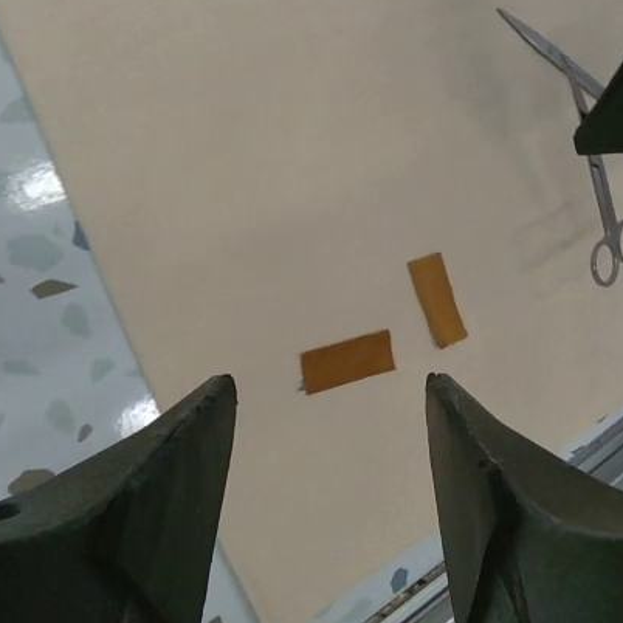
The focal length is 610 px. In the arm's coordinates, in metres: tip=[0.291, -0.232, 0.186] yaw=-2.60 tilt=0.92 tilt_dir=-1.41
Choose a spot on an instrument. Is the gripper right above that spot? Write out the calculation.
Instrument: pixel (622, 253)
Where the gripper would land: (194, 327)
Gap right in the image ≈ 0.309 m
Gap up in the image ≈ 0.043 m
Image right, in the arm's axes = (cos(yaw), sin(yaw)) = (cos(-2.60), sin(-2.60)) = (-0.857, -0.516)
Image up, in the arm's axes = (-sin(yaw), cos(yaw)) = (0.516, -0.857)
Move = gap right * image right + gap up * image up = 0.309 * (-0.857, -0.516) + 0.043 * (0.516, -0.857) = (-0.243, -0.196) m
Goal = tip + move = (0.291, -0.232) + (-0.243, -0.196) = (0.048, -0.428) m
Length of the move = sqrt((-0.243)^2 + (-0.196)^2) = 0.312 m
Lined up (within 0.02 m)? 0.312 >= 0.02, so no
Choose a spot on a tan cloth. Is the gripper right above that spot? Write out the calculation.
Tan cloth: pixel (290, 103)
Where the gripper would land: (194, 327)
Gap right in the image ≈ 0.050 m
Gap up in the image ≈ 0.118 m
Image right, in the arm's axes = (cos(yaw), sin(yaw)) = (cos(-2.60), sin(-2.60)) = (-0.857, -0.516)
Image up, in the arm's axes = (-sin(yaw), cos(yaw)) = (0.516, -0.857)
Move = gap right * image right + gap up * image up = 0.050 * (-0.857, -0.516) + 0.118 * (0.516, -0.857) = (0.018, -0.127) m
Goal = tip + move = (0.291, -0.232) + (0.018, -0.127) = (0.309, -0.359) m
Length of the move = sqrt(0.018^2 + (-0.127)^2) = 0.128 m
Lined up (within 0.02 m)? 0.128 >= 0.02, so no
